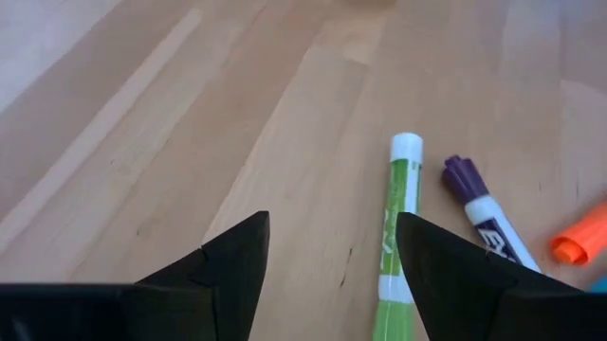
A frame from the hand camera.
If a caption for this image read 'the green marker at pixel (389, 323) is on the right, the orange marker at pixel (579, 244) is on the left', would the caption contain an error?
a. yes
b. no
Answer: a
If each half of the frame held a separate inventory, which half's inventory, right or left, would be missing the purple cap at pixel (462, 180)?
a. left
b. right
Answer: a
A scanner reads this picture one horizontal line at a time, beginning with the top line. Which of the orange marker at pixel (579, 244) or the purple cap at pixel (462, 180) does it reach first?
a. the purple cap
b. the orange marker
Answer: a
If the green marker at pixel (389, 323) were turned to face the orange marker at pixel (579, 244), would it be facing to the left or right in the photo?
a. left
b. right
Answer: b
